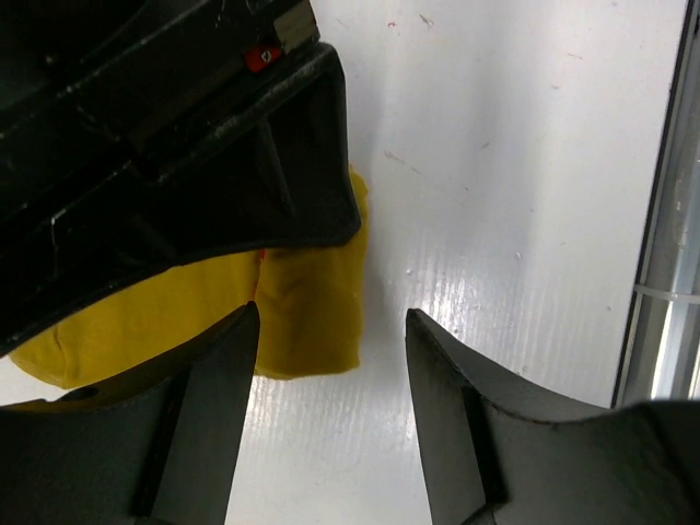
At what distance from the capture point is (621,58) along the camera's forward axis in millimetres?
182

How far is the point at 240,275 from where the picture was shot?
0.178 m

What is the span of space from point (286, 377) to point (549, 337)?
0.393ft

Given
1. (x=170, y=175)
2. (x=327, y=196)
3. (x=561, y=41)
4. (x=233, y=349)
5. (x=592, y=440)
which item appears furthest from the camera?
(x=561, y=41)

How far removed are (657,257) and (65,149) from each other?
221 millimetres

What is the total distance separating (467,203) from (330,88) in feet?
0.332

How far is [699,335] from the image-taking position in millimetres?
192

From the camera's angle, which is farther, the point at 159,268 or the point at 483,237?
the point at 483,237

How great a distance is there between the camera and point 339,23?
0.592 feet

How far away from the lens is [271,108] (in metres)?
0.093

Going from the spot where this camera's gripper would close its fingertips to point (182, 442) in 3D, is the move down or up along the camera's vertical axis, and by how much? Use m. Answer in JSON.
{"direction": "down", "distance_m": 0.017}

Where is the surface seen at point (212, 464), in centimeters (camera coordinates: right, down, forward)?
(-3.3, 4.8, 10.2)

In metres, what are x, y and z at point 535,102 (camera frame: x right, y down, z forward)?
(0.081, -0.071, 0.184)

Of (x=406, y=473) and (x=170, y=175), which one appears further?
(x=406, y=473)

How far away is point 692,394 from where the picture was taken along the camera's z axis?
19.4 cm

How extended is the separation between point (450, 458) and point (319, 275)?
85 mm

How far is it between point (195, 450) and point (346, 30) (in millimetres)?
169

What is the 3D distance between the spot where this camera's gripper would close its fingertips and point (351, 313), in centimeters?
1.3

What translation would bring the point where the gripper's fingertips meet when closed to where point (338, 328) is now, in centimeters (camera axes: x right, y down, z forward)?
(0.2, 0.6, 0.8)

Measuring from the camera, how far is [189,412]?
3.42 inches

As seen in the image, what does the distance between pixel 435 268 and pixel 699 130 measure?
0.423ft

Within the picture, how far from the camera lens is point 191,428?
0.288 ft

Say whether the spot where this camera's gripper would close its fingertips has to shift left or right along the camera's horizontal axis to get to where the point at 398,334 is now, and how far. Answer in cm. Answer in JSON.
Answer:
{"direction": "right", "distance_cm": 2.8}

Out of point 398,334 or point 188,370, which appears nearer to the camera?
point 188,370

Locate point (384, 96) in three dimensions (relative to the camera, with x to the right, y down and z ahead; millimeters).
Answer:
(15, -72, 183)

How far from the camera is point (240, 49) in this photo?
7.8 centimetres

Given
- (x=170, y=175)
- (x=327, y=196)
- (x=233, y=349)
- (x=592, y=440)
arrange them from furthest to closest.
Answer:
(x=327, y=196), (x=233, y=349), (x=170, y=175), (x=592, y=440)
